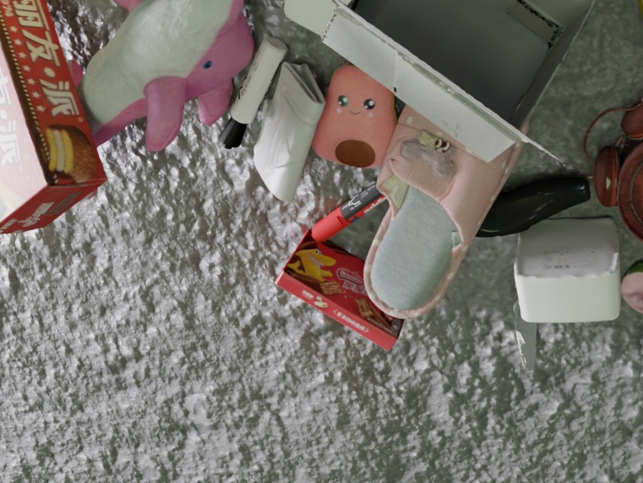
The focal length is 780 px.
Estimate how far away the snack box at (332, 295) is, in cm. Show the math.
Endpoints: (289, 257), (402, 325)
Physical size ≈ 13.5 cm
Size in pixels = √((402 - 289)² + (325 - 257)²) = 132 px
Depth = focal length × physical size / size in pixels = 780 × 13.5 / 132 = 79.8 cm
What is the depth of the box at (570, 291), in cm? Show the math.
Endpoints: (533, 225), (533, 369)
Physical size ≈ 13.9 cm
Size in pixels = 369 - 225 = 144 px
Depth = focal length × physical size / size in pixels = 780 × 13.9 / 144 = 75.3 cm
